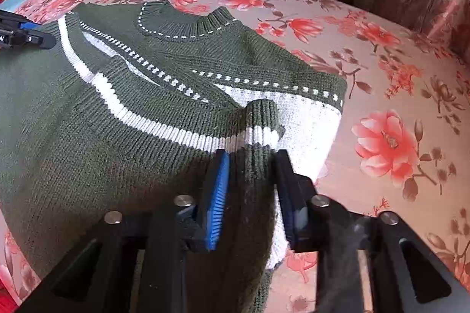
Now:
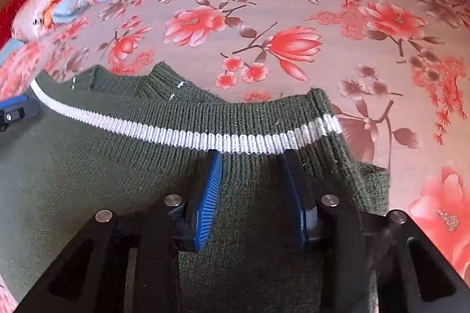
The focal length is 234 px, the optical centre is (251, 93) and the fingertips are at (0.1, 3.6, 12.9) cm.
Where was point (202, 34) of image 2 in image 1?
[247, 6]
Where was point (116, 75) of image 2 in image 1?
[181, 10]
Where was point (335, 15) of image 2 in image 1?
[337, 20]
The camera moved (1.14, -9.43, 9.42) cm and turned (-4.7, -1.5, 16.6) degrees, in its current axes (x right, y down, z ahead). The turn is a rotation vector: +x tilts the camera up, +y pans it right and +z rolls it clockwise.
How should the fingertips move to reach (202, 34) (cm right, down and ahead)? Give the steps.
Same point in image 1: (247, 6)
Lens distortion: too large to triangulate
Depth ≈ 24.2 cm
Right of the camera ≈ -5.2 cm
Down from the camera ≈ -6.4 cm
From the fingertips = (right, down, depth) - fingertips = (-5.2, -6.4, 24.2) - (0.1, 3.6, 12.9) = (-5.3, -10.0, 11.3) cm
Between the fingers? no
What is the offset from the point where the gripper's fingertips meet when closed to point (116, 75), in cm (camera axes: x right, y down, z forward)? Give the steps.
Same point in image 1: (181, 10)
Lens distortion: too large to triangulate
Depth ≈ 21.2 cm
Right of the camera ≈ -13.8 cm
Down from the camera ≈ -1.9 cm
From the fingertips = (right, down, depth) - fingertips = (-13.8, -1.9, 21.2) - (0.1, 3.6, 12.9) = (-13.9, -5.5, 8.3) cm
Between the fingers? no
